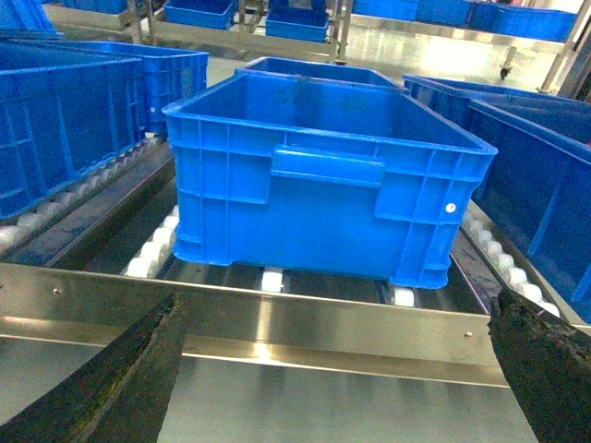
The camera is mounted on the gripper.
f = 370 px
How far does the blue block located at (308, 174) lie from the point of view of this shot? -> 33.0 cm
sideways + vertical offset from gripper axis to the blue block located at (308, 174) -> left by 0.6 cm, down by 5.3 cm
